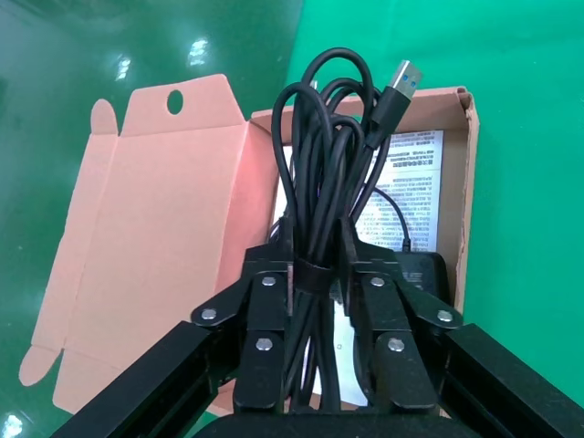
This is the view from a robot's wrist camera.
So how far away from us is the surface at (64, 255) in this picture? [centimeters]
42.4 cm
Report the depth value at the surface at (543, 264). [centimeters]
23.5 cm
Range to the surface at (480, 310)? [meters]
0.249 m
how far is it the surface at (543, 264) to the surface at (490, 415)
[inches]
7.2 in
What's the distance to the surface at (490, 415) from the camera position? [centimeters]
8.8 cm
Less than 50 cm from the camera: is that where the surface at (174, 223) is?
yes
